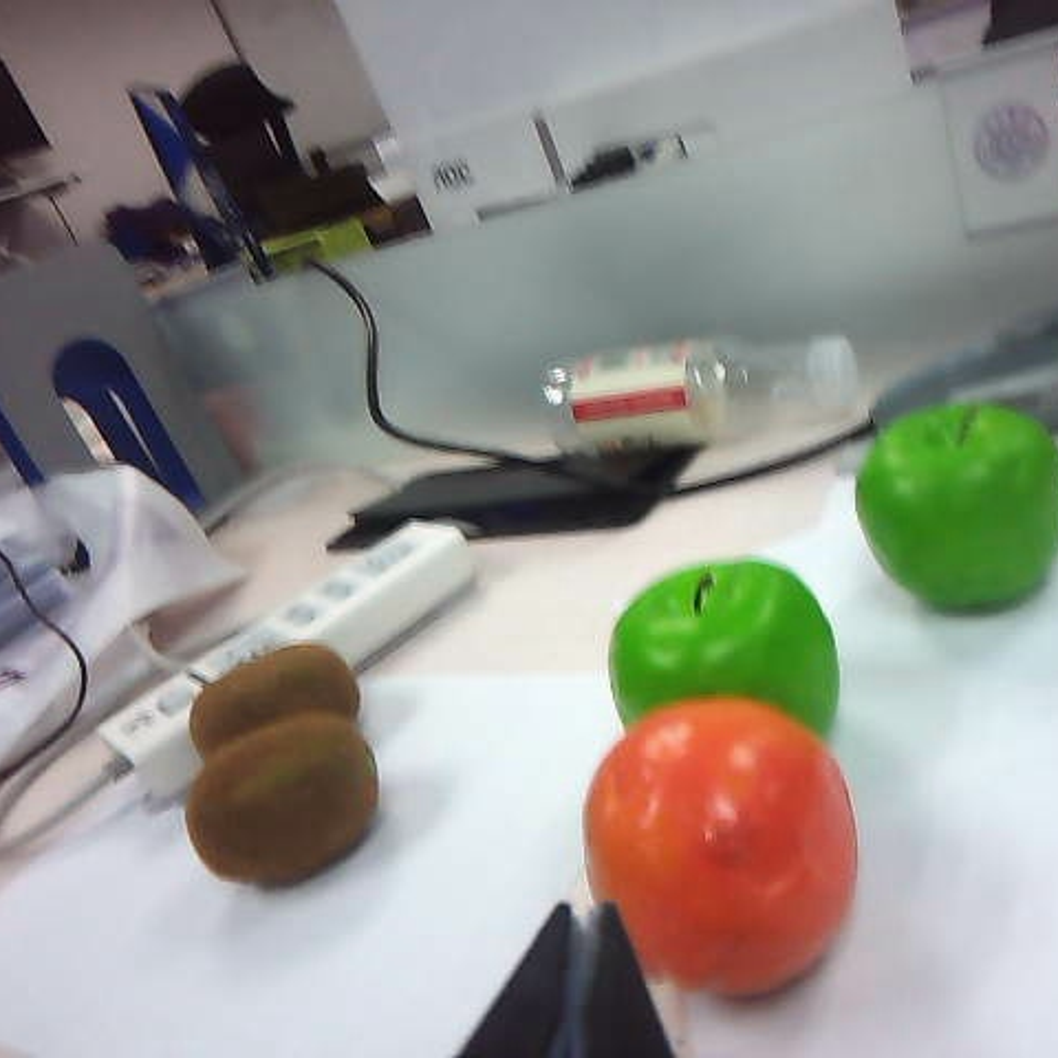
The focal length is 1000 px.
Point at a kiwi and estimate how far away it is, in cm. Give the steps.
Location: (283, 799)
Edges: (250, 735), (317, 869)
Size in pixels = sqrt((317 - 250)**2 + (869 - 735)**2) = 150 px
True size ~ 5.8 cm
Distance = focal length * true size / size in pixels = 1000 * 5.8 / 150 = 38.7 cm
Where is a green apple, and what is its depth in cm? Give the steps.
Location: (964, 486)
Edges: (963, 406), (963, 607)
Size in pixels = 607 - 406 = 201 px
True size ~ 7.9 cm
Distance = focal length * true size / size in pixels = 1000 * 7.9 / 201 = 39.3 cm
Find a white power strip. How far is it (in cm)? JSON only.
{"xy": [382, 594], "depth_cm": 53.3}
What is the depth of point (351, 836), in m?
0.390
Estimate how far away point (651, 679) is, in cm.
32.1
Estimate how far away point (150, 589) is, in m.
0.630
